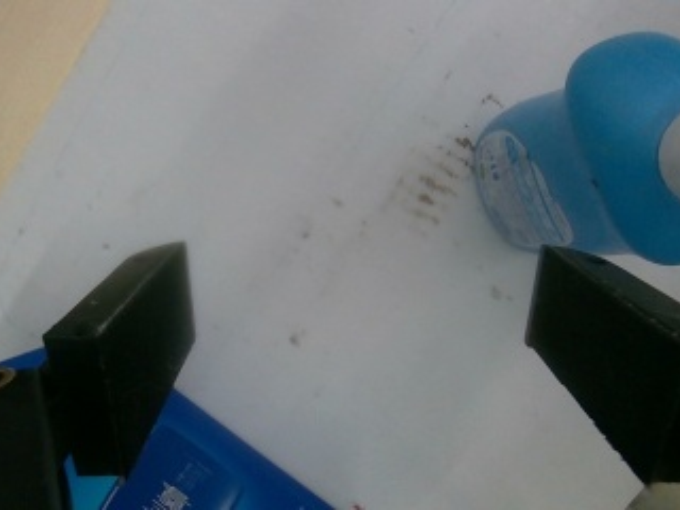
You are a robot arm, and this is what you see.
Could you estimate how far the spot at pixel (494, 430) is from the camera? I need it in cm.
Maybe 33.0 cm.
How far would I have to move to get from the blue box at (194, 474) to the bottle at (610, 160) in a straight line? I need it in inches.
It comes to 10.9 in.
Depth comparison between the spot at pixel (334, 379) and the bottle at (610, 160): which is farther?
I'd go with the spot at pixel (334, 379).
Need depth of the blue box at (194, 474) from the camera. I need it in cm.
28.3 cm, roughly.
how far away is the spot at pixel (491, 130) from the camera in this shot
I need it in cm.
Depth: 27.2 cm.
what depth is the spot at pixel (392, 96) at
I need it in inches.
Maybe 12.5 in.
